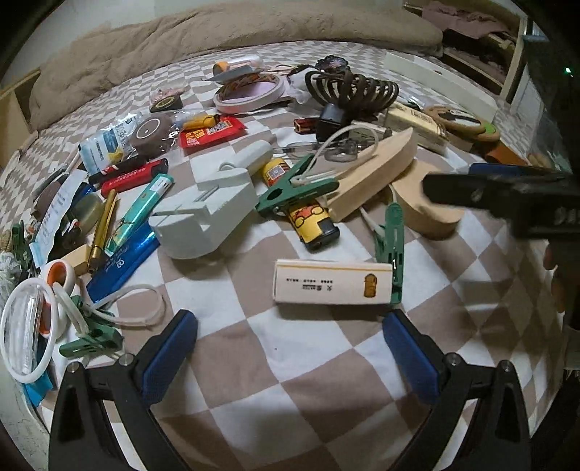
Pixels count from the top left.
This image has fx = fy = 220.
1. whether the point at (293, 101) is farther from the viewer than the point at (190, 414)
Reply YES or NO.
YES.
2. Pick the farther one: the point at (253, 90) or the point at (184, 346).
It's the point at (253, 90).
3. Give the depth of the point at (237, 238) relative to the camera. Report lengths in meters. No need to be exact.
0.13m.
4. Measured from the camera, is the point at (340, 237) farther than the point at (307, 419)? Reply YES or NO.
YES.
